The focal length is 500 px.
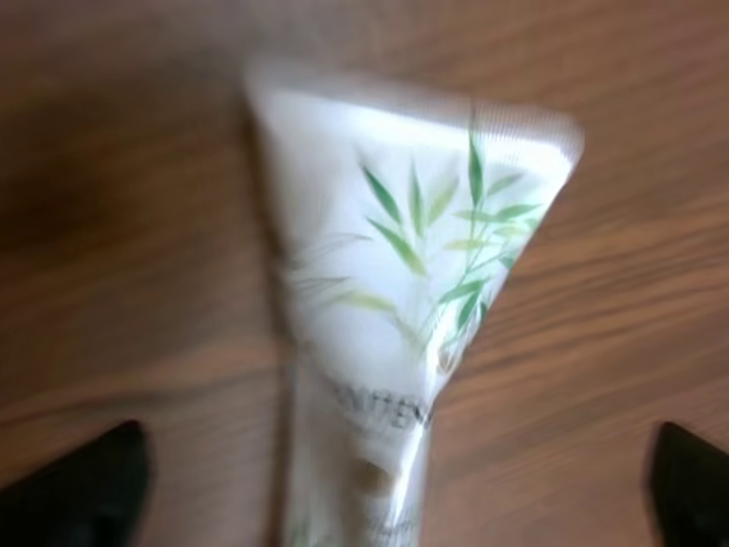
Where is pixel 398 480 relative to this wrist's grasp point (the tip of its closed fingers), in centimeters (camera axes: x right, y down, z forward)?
(0.8, 4.3, 8.6)

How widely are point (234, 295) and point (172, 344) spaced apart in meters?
0.02

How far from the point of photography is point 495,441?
192mm

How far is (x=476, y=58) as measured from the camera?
0.15 m

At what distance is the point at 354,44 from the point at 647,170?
0.381ft

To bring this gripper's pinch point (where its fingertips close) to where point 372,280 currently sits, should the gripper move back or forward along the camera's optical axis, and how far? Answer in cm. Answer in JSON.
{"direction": "forward", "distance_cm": 6.2}

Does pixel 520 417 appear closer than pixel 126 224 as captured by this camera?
No

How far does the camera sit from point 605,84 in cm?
16.2

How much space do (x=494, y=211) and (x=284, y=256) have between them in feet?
0.23

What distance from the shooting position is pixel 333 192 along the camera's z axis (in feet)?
0.48

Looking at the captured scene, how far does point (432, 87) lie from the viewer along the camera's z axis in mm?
148

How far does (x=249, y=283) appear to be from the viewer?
151 millimetres

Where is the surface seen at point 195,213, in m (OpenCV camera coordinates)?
(-0.048, -0.017, 0.142)

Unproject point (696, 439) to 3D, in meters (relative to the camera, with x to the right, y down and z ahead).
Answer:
(0.054, 0.027, 0.077)

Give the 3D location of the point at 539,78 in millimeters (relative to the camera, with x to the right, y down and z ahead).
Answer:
(57, -63, 156)

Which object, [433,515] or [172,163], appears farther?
[433,515]

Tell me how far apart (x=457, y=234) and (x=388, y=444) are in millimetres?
78

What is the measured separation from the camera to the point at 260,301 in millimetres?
153

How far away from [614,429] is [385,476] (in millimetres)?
105

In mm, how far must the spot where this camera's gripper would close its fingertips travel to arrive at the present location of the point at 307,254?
71

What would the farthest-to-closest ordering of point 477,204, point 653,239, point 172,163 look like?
point 653,239 → point 477,204 → point 172,163

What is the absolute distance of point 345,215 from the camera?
14.9 centimetres

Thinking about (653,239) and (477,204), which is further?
(653,239)

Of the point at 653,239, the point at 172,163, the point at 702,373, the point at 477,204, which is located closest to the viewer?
the point at 172,163

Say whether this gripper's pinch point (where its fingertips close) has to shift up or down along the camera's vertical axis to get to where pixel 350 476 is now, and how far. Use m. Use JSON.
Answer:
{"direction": "down", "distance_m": 0.039}

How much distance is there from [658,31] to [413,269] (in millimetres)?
117

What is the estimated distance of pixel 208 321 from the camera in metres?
0.15
